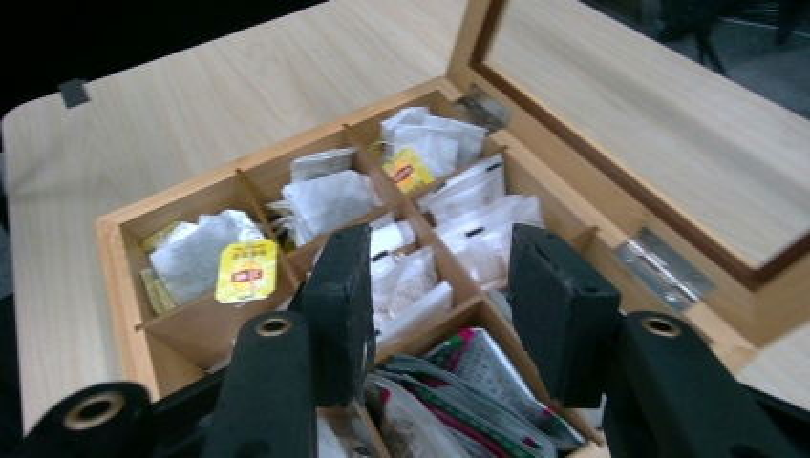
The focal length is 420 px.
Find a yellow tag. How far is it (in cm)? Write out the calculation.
Location: (245, 281)
Edge pixels: (220, 271), (276, 271)
Apparent size = 276 − 220 = 56 px
Physical size ≈ 2.7 cm
Depth = focal length × physical size ÷ apparent size = 420 × 2.7 ÷ 56 = 20.2 cm
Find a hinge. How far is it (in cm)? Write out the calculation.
Location: (665, 271)
Edge pixels: (648, 286), (678, 254)
Apparent size = √((678 − 648)² + (286 − 254)²) = 44 px
Physical size ≈ 2.0 cm
Depth = focal length × physical size ÷ apparent size = 420 × 2.0 ÷ 44 = 19.1 cm
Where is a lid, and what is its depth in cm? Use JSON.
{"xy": [698, 145], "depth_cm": 34.1}
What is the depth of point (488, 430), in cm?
15.3
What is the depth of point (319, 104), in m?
0.390
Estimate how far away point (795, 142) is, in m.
0.339
